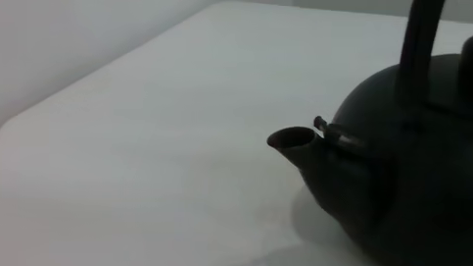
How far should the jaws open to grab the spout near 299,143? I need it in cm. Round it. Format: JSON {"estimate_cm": 2}
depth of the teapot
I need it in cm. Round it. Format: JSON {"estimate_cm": 26}
